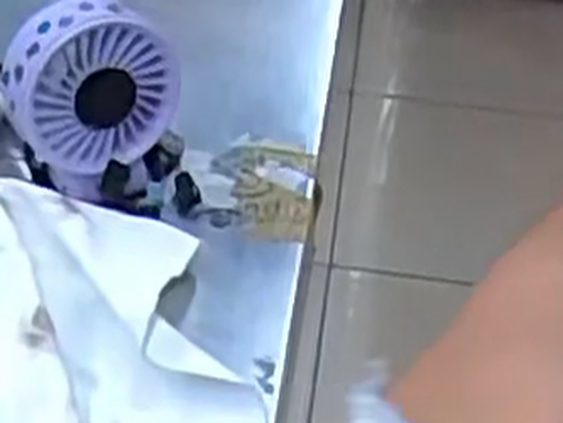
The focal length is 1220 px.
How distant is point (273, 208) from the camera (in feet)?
2.10

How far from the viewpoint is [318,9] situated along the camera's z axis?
78.1cm

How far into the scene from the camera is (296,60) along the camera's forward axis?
0.76 meters

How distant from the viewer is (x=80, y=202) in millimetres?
585

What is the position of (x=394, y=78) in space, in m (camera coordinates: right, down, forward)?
(0.187, -0.219, 2.032)

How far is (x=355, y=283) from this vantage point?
5.210 feet

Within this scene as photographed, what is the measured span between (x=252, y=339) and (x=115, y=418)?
0.08m

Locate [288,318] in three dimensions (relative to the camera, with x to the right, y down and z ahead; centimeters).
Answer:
(0.3, 5.2, 58.7)

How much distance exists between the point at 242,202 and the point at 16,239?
127 millimetres

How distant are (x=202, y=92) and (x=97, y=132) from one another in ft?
0.53

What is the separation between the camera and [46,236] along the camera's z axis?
0.58 metres

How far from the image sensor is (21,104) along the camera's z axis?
0.57 meters

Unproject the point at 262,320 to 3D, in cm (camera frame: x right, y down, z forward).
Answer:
(-0.9, 5.2, 58.4)

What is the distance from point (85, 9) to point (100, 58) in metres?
0.02

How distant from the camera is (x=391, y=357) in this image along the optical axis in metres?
1.52

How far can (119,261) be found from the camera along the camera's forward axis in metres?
0.57

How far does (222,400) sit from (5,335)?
9.9 centimetres

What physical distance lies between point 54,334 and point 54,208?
0.07 meters
